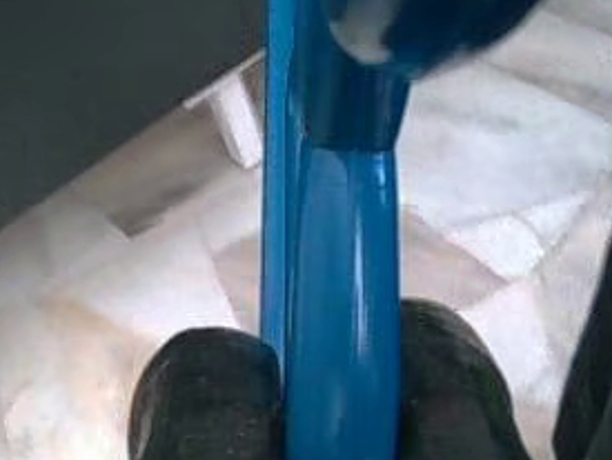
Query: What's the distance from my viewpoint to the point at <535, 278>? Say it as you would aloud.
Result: one thousand twenty-six millimetres
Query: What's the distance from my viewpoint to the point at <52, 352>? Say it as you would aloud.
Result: one thousand one hundred five millimetres
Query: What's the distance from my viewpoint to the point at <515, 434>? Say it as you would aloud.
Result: seventy-five millimetres
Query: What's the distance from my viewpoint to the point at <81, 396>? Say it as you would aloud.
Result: one thousand fifty millimetres
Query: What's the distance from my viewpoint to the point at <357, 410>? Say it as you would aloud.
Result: seventy-one millimetres
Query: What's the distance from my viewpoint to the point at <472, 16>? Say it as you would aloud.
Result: seventy-two millimetres
